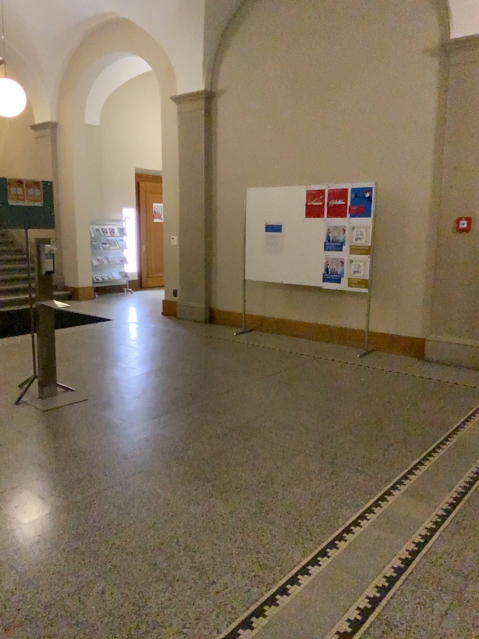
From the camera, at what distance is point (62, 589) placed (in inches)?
84.2

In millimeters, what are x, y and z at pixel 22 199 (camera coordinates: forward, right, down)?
(4355, -1777, -927)

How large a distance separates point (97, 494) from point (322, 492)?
4.04ft

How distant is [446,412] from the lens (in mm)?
4168

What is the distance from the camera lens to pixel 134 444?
139 inches

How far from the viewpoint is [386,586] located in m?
2.18

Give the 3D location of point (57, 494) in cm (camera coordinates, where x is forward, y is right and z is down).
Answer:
(287, -98, 98)

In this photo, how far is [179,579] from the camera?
2.20 m

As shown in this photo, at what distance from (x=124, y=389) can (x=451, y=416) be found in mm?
2694

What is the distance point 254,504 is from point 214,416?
1295 mm

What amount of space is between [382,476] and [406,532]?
571mm

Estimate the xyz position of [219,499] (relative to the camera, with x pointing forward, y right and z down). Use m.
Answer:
(2.85, -0.10, 1.01)

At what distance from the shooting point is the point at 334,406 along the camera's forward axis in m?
4.30

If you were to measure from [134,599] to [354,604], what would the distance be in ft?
2.82

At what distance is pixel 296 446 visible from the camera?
3537 mm

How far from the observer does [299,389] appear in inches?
186

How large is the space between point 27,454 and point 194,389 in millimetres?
1630

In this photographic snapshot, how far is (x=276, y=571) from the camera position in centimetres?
226
